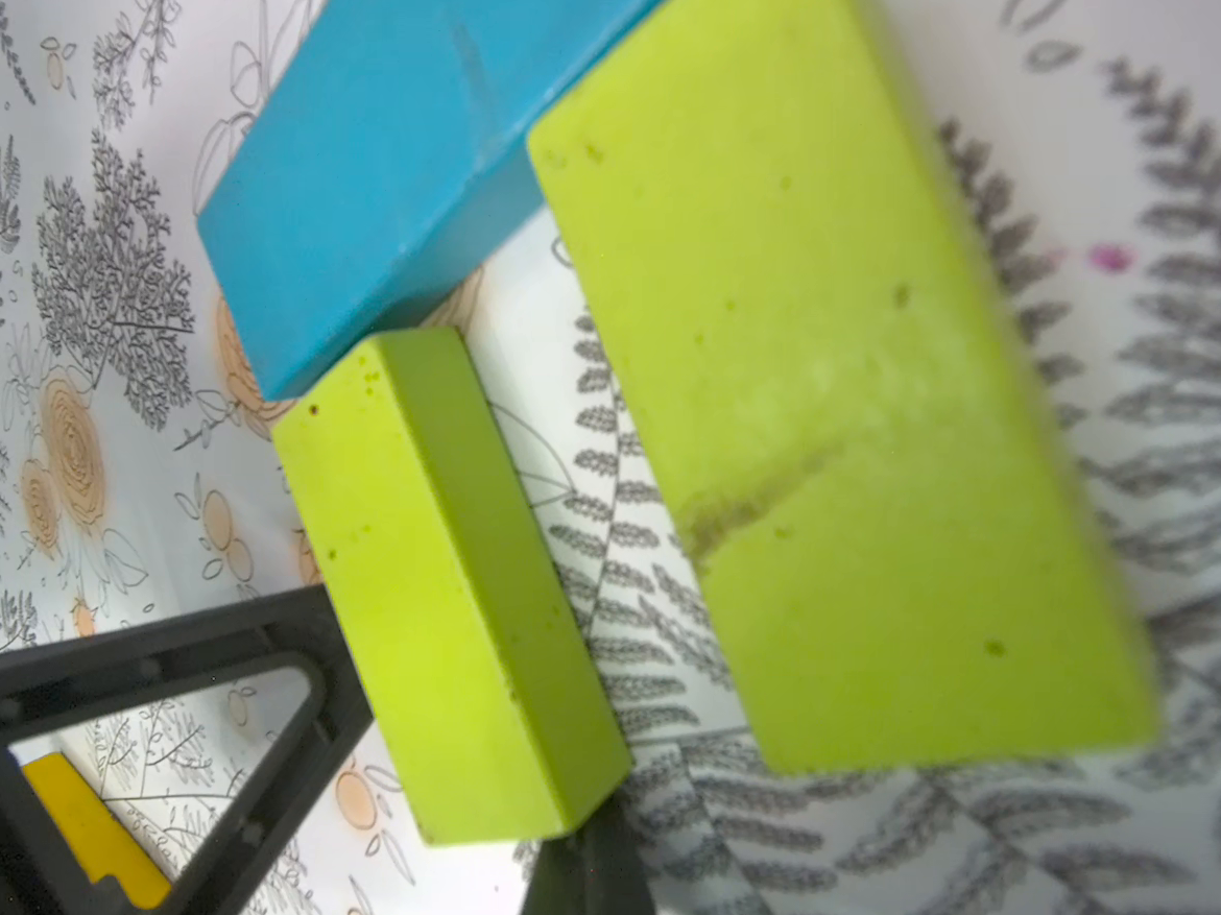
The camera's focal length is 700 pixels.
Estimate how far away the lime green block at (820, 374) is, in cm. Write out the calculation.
Physical size ≈ 5.9 cm
Opposite edges: (665, 2), (980, 756)
Apparent size = sqrt((980 - 665)^2 + (756 - 2)^2) = 817 px
Depth = focal length * physical size / apparent size = 700 * 5.9 / 817 = 5.1 cm
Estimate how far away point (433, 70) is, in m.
0.07
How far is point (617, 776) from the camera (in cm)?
8.8
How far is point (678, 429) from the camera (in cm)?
6.2
